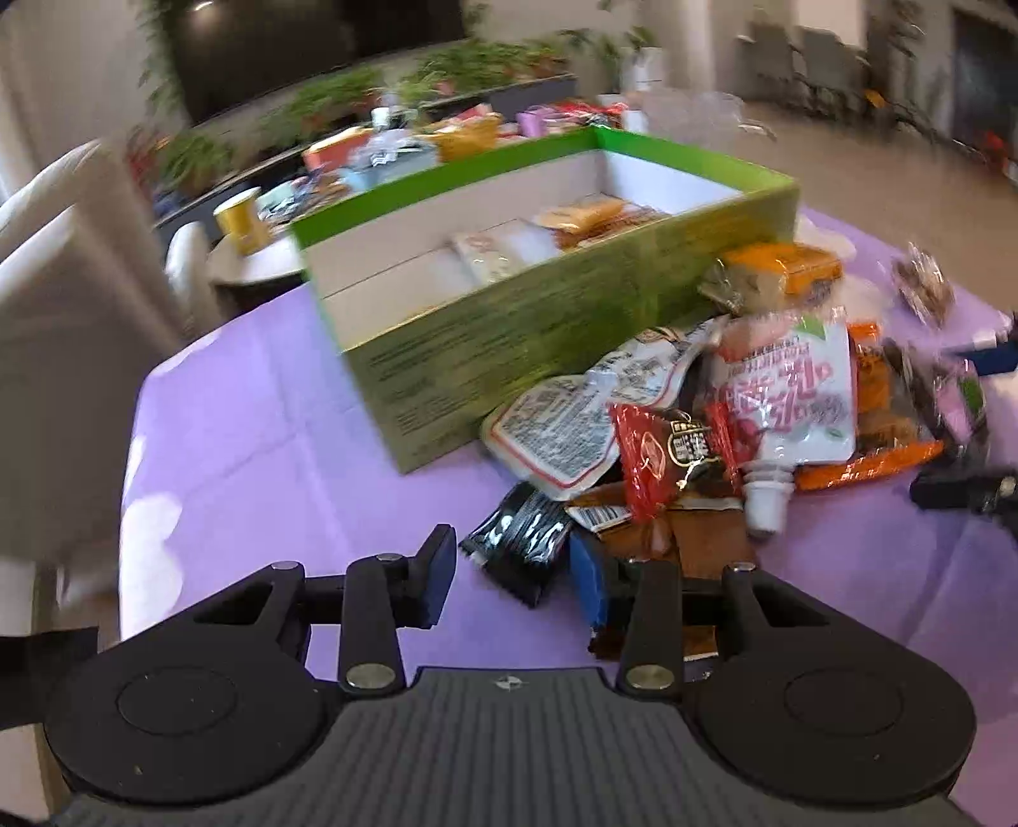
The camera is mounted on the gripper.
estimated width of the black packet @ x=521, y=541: 32 millimeters.
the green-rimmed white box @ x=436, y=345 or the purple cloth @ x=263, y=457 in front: The green-rimmed white box.
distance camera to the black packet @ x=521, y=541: 146 millimeters.
